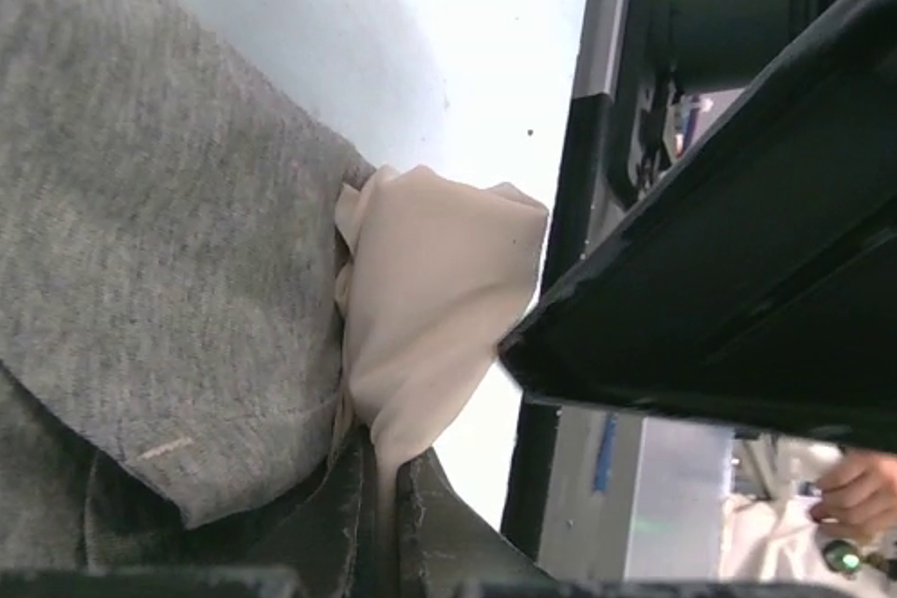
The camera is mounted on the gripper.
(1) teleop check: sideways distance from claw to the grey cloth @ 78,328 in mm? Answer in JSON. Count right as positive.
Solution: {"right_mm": -38}
